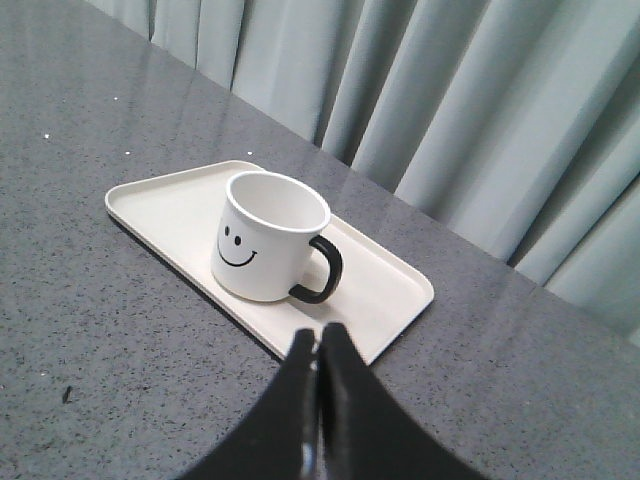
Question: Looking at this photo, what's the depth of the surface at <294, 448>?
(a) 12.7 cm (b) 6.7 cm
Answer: b

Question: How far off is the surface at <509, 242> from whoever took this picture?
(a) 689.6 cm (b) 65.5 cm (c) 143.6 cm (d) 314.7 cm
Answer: b

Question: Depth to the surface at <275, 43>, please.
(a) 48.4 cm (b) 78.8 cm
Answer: b

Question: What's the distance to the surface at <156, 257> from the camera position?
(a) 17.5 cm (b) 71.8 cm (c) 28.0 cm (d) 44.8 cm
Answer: d

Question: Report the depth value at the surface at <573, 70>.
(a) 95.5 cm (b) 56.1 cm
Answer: b

